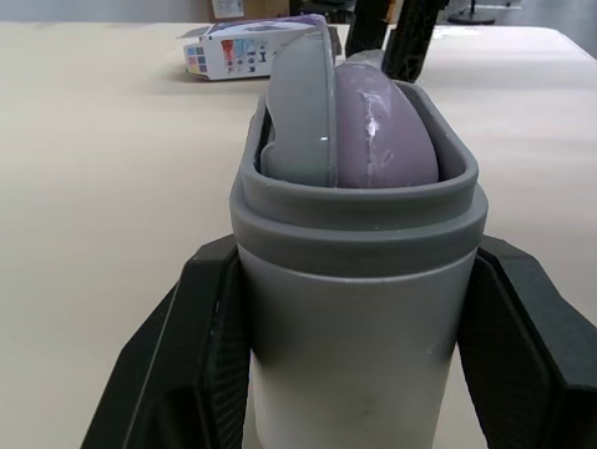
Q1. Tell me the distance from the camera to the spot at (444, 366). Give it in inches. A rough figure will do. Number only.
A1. 3

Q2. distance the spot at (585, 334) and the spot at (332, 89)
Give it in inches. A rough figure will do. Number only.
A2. 2

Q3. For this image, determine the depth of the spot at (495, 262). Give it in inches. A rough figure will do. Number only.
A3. 3

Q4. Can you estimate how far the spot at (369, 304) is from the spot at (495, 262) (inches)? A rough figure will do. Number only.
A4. 1

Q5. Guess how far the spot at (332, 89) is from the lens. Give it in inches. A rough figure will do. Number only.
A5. 3

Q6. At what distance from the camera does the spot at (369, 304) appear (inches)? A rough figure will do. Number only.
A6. 3

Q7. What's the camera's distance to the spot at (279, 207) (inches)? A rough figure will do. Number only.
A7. 3

